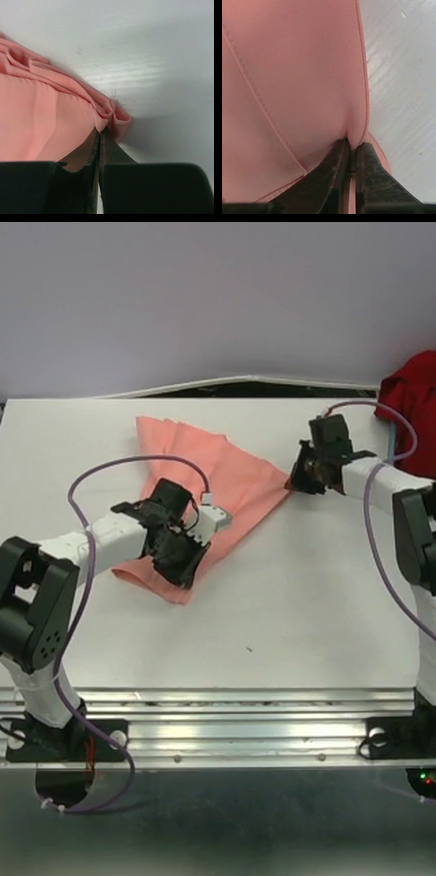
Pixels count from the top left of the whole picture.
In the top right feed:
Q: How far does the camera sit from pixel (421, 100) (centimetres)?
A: 15 cm
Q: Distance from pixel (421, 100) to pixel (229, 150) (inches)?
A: 4 in
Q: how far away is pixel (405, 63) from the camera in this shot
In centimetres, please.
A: 14 cm
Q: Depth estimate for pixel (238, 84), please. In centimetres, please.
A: 14 cm
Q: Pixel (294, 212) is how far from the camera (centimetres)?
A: 7 cm
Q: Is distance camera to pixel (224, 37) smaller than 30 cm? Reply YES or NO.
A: YES
